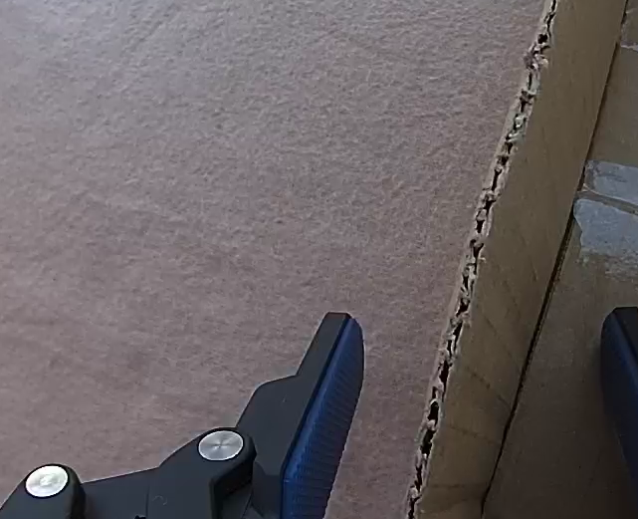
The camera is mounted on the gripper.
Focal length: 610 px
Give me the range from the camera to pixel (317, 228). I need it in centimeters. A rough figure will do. 15 centimeters.
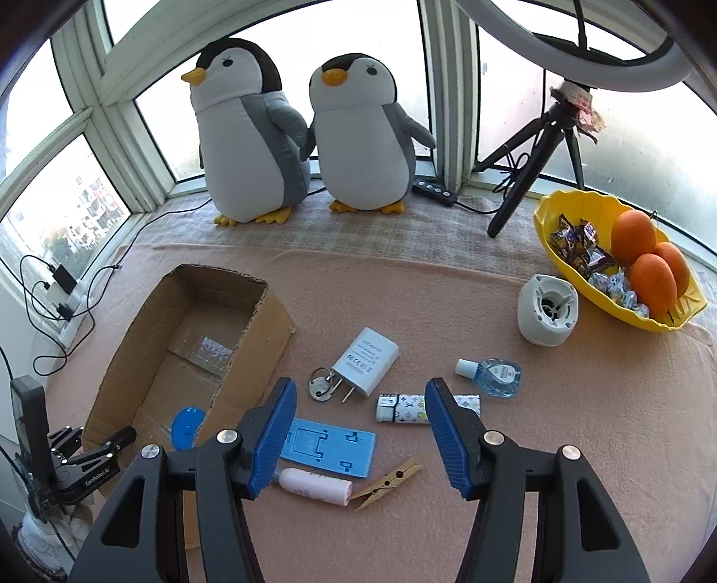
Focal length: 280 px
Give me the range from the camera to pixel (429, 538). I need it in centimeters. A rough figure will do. 15 centimeters.
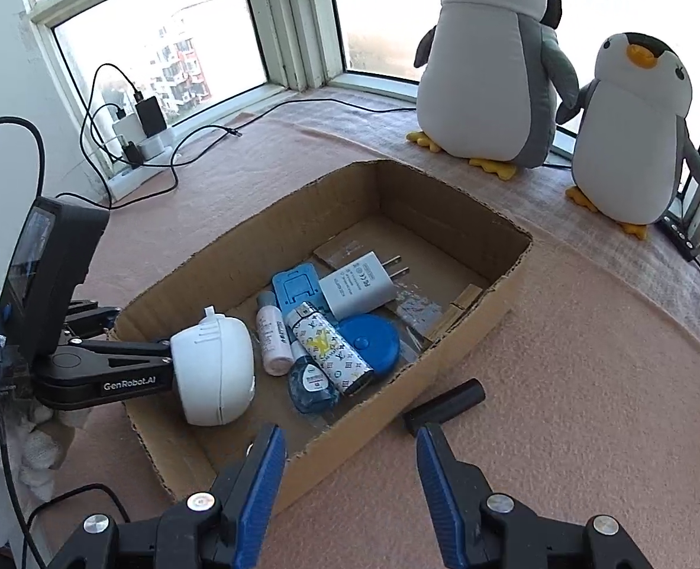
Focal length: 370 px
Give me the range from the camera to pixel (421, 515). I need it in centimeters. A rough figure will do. 17 centimeters.
